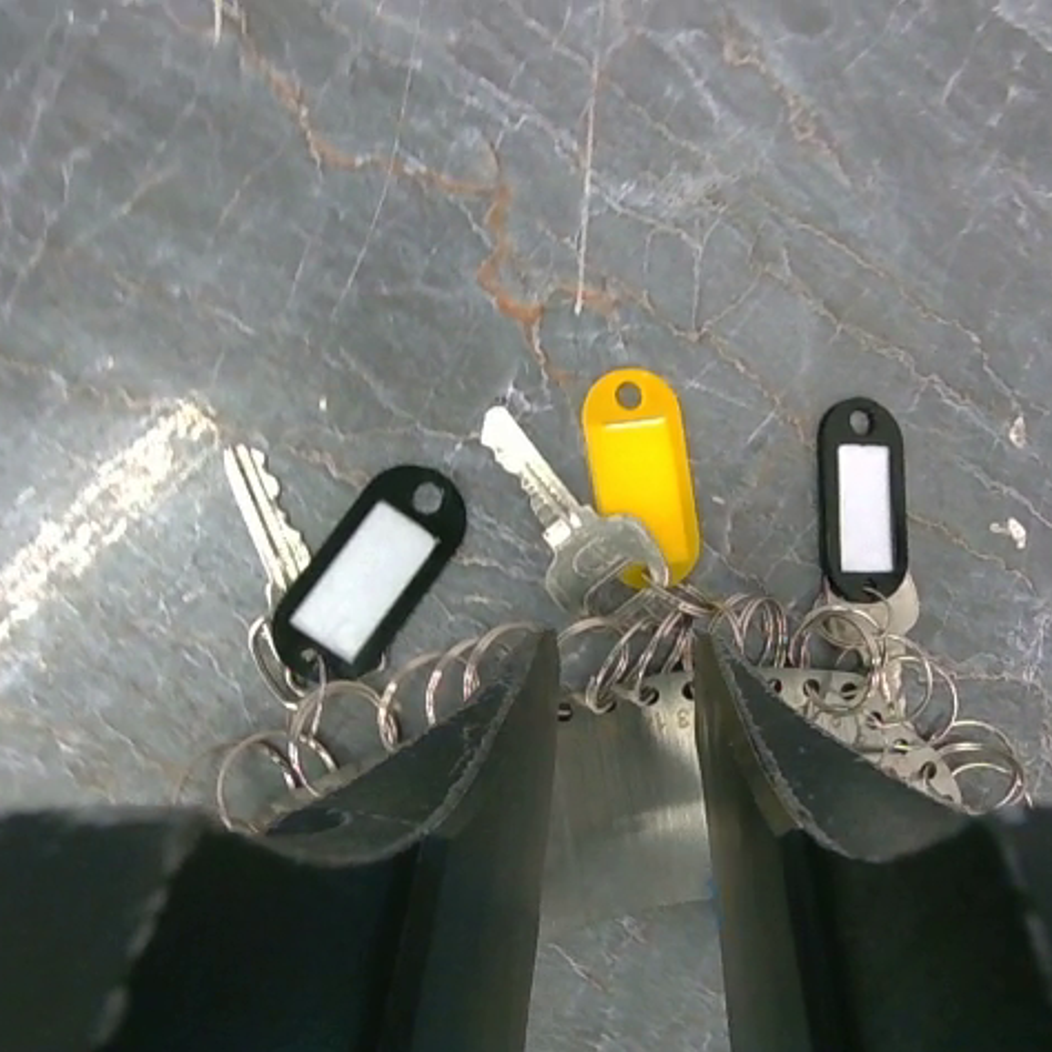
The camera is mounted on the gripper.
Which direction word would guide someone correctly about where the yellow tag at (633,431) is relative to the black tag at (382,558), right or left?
right

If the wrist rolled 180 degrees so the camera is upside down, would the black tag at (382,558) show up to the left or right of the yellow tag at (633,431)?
right

